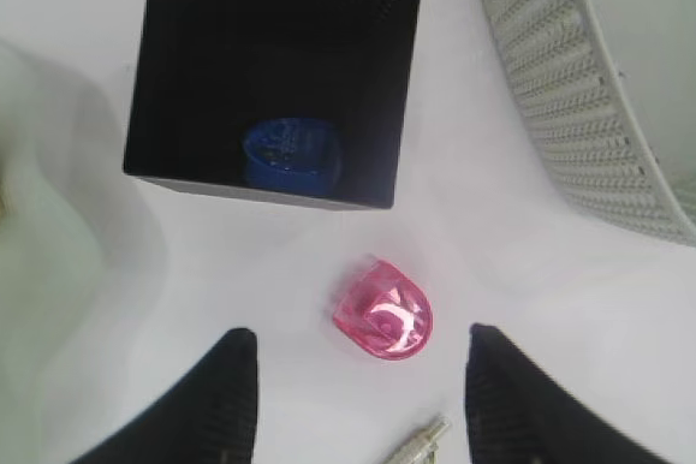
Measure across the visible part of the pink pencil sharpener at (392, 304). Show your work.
Real size ≈ 3.6 cm
Edge pixels: (357, 346), (413, 281)
Size in the image = √((413 - 357)² + (346 - 281)²) = 86 px
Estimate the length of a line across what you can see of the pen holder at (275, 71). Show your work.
Real size ≈ 7.0 cm
Edge pixels: (139, 50), (406, 85)
Size in the image = √((406 - 139)² + (85 - 50)²) = 269 px
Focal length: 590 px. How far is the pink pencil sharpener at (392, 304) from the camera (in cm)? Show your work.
Depth = focal length · real size / size in the image = 590 · 3.6 / 86 = 24.7 cm
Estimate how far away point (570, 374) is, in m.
0.289
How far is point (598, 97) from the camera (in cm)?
19.9
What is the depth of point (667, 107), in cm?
29.5
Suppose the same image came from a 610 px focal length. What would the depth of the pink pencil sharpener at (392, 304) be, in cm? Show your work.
Depth = focal length · real size / size in the image = 610 · 3.6 / 86 = 25.5 cm
